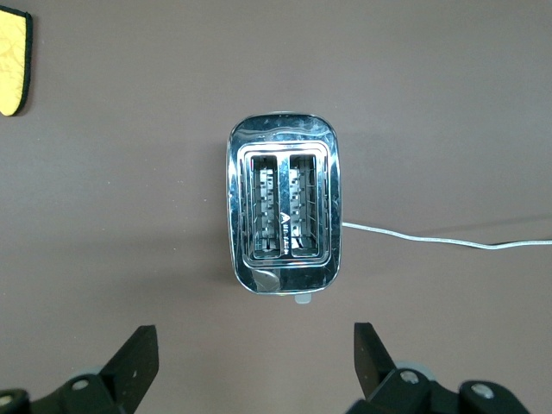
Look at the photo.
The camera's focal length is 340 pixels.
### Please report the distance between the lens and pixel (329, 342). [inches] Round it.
Roughly 26 in.

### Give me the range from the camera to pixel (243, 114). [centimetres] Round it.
Roughly 62 cm.

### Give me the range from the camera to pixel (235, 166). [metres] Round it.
Roughly 0.45 m.

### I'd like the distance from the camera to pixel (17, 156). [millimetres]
Roughly 611 mm.

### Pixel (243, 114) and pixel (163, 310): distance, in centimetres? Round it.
Roughly 41 cm.

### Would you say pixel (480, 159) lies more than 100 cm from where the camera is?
No.

